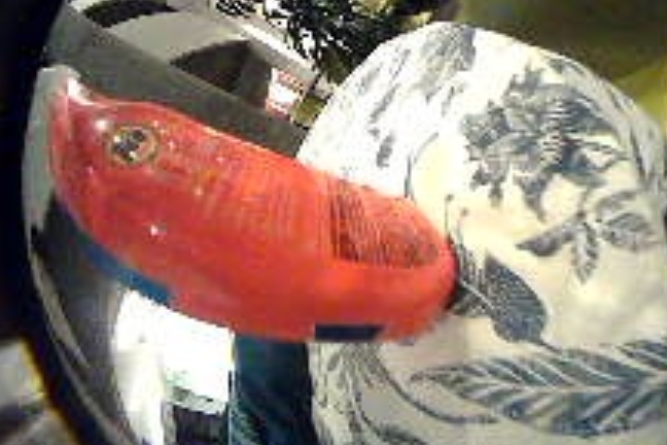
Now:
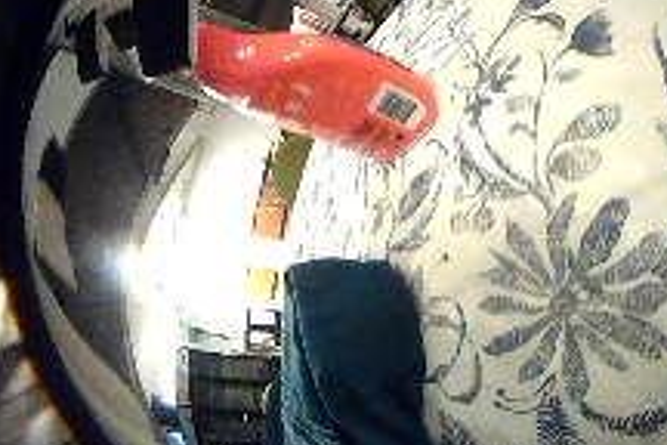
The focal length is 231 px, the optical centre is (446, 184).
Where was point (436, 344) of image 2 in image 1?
[312, 366]
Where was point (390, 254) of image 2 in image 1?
hidden
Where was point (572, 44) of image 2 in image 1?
[375, 157]
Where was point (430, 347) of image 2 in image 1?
[310, 369]
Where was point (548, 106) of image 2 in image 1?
hidden
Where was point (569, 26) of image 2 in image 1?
[379, 140]
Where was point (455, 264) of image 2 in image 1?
hidden
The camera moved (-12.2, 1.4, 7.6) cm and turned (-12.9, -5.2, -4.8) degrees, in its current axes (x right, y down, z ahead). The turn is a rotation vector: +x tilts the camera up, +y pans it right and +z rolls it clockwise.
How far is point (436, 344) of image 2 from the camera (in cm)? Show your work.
In image 1: (312, 366)
Lens distortion: too large to triangulate
Depth ≈ 14.2 cm
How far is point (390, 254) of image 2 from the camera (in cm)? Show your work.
In image 1: hidden, so can't triangulate
Depth ≈ 20.4 cm
